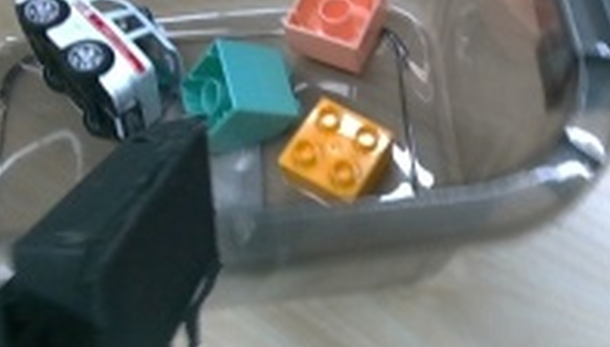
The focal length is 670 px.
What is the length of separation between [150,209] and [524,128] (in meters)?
0.112

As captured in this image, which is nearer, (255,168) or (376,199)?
(376,199)

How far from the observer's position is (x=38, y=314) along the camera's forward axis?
0.234 feet

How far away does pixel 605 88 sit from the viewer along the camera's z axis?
0.130 meters

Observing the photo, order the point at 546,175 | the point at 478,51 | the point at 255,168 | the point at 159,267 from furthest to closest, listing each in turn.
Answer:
the point at 255,168 → the point at 478,51 → the point at 546,175 → the point at 159,267

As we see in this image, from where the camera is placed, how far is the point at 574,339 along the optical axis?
9.25 inches

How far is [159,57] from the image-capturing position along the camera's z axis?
10.06 inches

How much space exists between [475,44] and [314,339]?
11.8 centimetres

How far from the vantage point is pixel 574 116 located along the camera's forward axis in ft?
0.421

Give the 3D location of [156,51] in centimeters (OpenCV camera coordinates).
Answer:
(-5.5, -4.6, 25.7)

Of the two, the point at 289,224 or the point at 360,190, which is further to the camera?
the point at 360,190

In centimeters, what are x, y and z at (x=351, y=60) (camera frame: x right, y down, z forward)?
(1.9, -4.5, 26.5)

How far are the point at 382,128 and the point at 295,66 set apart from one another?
57 millimetres

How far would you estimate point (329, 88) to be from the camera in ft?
0.915

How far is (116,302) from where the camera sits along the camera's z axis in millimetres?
72

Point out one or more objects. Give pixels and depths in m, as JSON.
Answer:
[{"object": "teal brick", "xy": [239, 94], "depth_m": 0.250}, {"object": "small toy car", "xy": [91, 54], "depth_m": 0.245}, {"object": "salmon brick", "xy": [335, 20], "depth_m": 0.263}, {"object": "orange brick", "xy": [335, 150], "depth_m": 0.246}]

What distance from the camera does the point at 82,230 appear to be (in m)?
0.073
